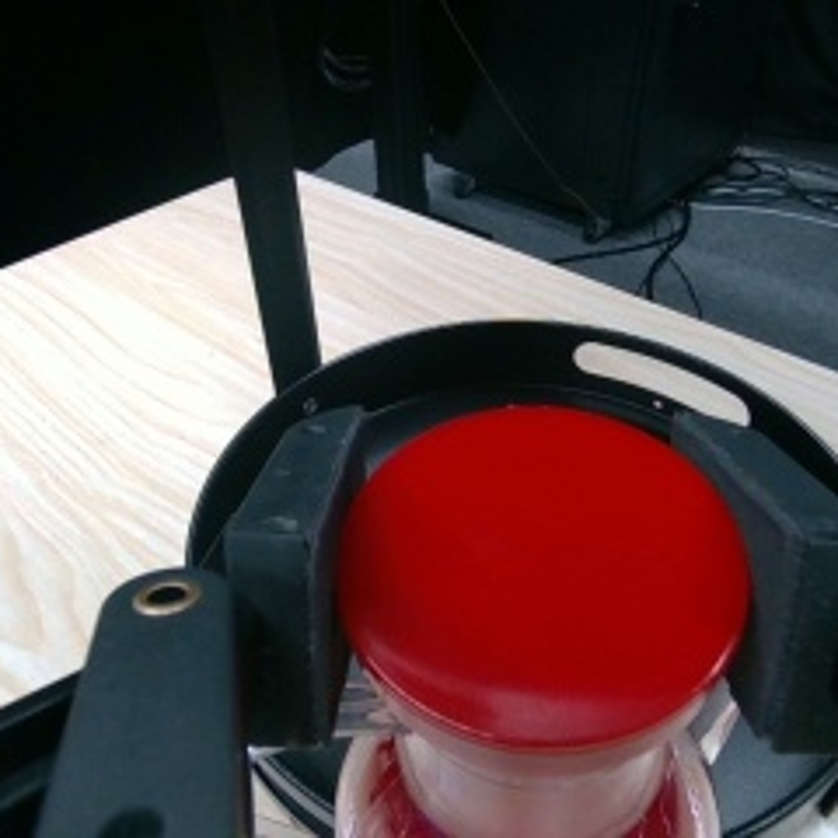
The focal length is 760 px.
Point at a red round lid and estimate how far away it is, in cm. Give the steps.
Pixel: (546, 567)
Endpoints: (340, 577), (745, 577)
Span in the image = 745 - 340 = 405 px
Physical span: about 4.2 cm
Distance from the camera = focal length * physical span / span in the image = 760 * 4.2 / 405 = 7.9 cm
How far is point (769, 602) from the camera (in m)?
0.076
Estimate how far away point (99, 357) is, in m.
0.426
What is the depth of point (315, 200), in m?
0.578
